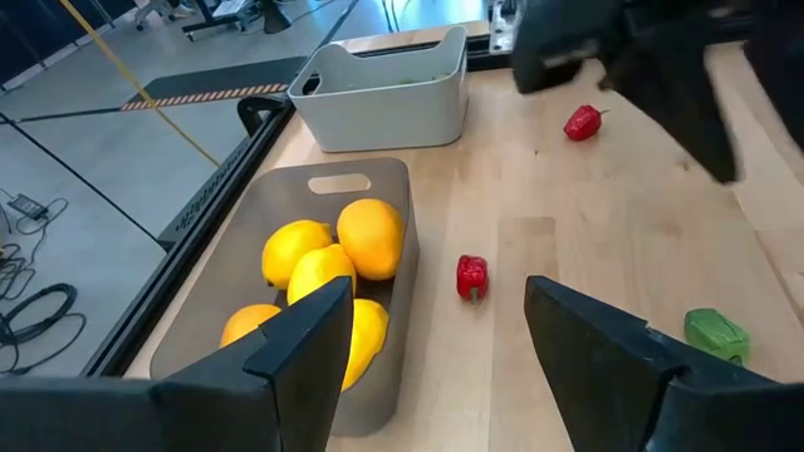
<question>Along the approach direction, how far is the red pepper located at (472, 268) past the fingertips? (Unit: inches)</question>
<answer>7.1 inches ahead.</answer>
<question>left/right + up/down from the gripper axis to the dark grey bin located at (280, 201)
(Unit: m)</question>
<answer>To line the gripper up with the dark grey bin located at (280, 201) in its own frame, it should move 0.122 metres to the left and 0.044 metres down.</answer>
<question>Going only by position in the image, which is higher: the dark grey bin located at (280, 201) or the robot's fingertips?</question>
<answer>The dark grey bin located at (280, 201) is higher in the image.</answer>
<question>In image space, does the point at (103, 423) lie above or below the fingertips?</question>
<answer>In the camera image, the point at (103, 423) is below the fingertips.</answer>
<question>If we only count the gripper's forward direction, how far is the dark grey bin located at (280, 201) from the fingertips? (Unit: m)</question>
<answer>Around 0.253 metres to go.</answer>
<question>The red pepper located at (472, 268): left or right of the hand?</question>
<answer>Confirmed: right.</answer>
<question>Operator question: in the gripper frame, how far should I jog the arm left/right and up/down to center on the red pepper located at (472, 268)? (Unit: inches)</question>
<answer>The in-plane displacement from the gripper axis to the red pepper located at (472, 268) amounts to 1.6 inches to the right and 2.9 inches down.</answer>
